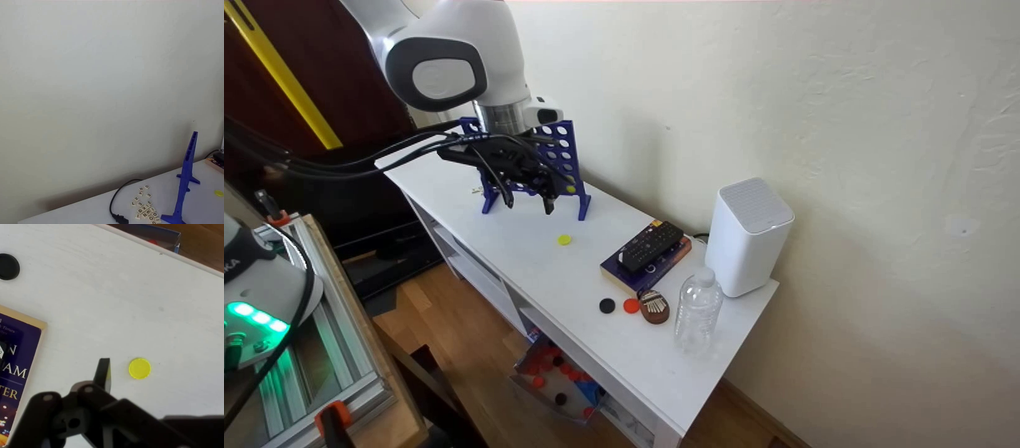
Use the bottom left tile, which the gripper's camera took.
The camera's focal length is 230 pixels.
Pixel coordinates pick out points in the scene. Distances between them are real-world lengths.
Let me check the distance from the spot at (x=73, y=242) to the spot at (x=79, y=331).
about 4.4 inches
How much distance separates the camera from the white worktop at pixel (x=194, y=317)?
about 11.9 inches
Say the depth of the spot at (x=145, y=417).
about 3.4 inches
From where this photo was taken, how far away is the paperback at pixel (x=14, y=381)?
about 12.3 inches
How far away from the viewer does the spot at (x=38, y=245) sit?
about 11.3 inches
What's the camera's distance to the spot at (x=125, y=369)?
about 12.9 inches
